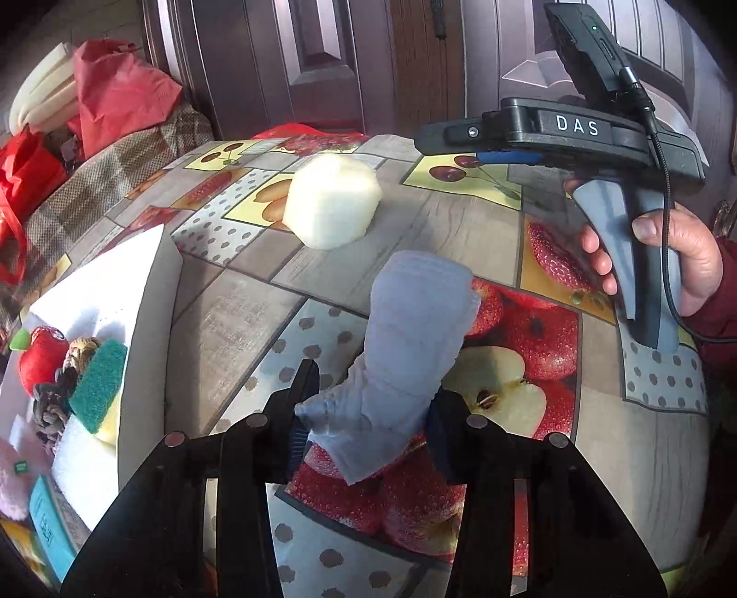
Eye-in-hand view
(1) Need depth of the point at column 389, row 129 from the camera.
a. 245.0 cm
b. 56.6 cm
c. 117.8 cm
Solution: b. 56.6 cm
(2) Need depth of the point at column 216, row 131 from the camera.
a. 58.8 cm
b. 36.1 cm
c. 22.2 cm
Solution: a. 58.8 cm
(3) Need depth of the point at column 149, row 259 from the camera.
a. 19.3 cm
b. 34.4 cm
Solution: a. 19.3 cm
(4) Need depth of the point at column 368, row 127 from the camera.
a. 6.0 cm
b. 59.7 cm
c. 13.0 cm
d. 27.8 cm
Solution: b. 59.7 cm
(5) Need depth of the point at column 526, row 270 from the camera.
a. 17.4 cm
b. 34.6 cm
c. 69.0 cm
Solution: a. 17.4 cm
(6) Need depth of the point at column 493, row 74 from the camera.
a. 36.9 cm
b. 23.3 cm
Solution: a. 36.9 cm
